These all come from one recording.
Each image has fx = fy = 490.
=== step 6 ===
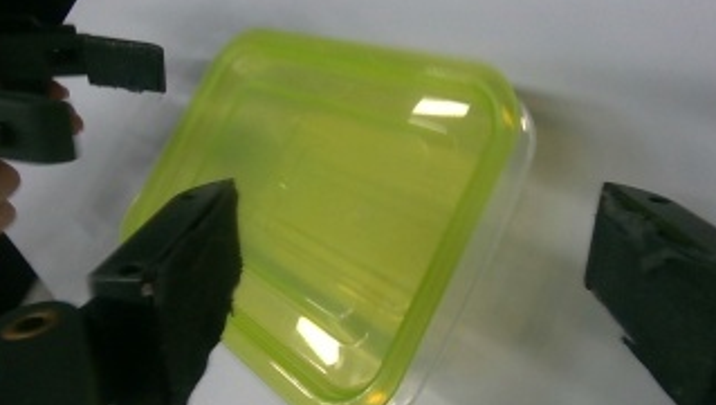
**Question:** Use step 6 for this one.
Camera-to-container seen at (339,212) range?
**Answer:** Approx. 21.5 cm

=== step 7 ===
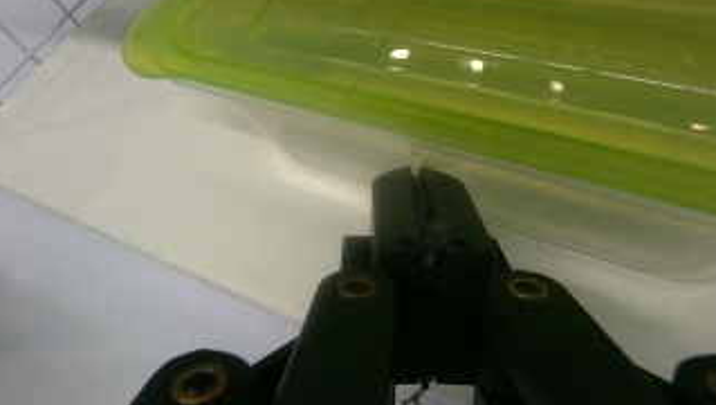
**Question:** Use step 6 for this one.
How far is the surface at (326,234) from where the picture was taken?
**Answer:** Approx. 21.6 cm

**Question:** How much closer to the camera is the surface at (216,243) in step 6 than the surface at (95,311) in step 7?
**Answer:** 6.8 cm

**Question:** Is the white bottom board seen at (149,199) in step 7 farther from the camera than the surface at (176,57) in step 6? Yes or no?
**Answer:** No

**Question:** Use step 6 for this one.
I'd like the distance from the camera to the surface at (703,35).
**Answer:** Approx. 15.7 cm

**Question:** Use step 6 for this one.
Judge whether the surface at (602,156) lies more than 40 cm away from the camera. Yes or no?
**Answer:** No

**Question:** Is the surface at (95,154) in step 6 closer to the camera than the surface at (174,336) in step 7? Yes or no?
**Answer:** No

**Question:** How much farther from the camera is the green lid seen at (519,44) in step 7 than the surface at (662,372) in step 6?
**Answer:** 8.7 cm

